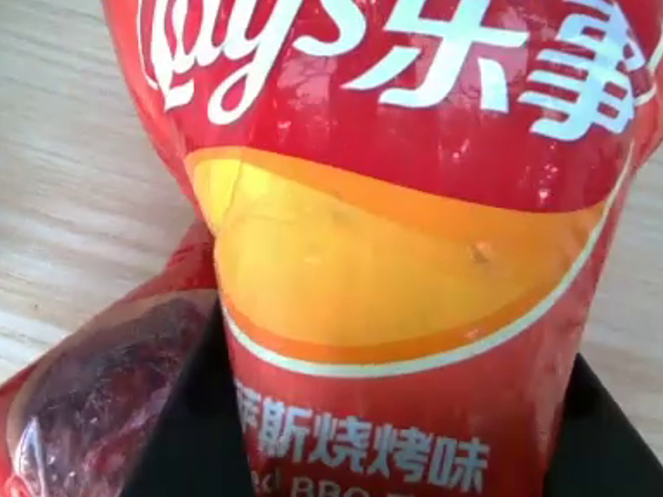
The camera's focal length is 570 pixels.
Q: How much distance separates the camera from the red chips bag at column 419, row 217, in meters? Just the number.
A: 0.060
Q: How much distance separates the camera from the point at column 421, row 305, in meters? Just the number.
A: 0.061
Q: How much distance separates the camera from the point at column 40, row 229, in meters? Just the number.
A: 0.175
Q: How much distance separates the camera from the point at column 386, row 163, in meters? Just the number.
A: 0.060
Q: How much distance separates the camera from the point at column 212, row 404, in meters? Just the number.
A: 0.082
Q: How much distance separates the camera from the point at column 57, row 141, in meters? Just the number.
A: 0.185
